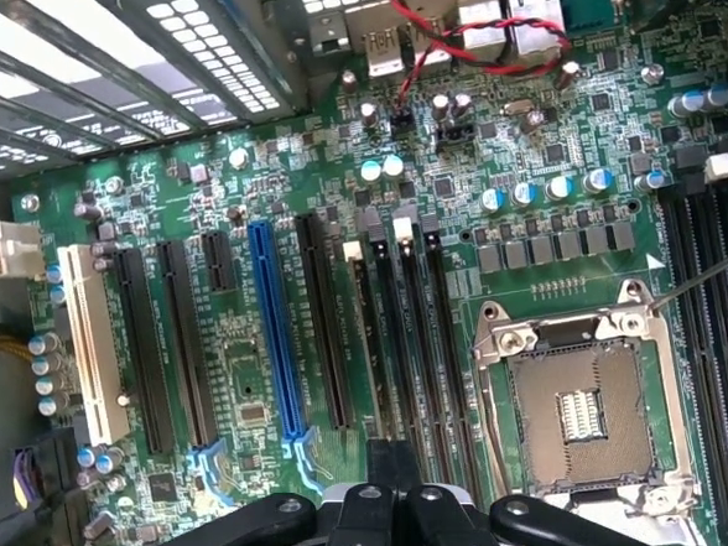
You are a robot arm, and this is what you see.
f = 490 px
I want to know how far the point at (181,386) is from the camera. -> Roughly 20.6 cm
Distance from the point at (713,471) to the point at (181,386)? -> Roughly 21.7 cm
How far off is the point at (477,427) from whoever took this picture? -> Roughly 20.3 cm
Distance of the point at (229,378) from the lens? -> Roughly 21.3 cm
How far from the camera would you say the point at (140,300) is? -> Roughly 20.7 cm
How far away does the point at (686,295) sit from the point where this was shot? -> Roughly 19.0 cm
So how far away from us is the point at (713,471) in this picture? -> Roughly 19.3 cm
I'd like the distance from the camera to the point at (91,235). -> Roughly 21.3 cm
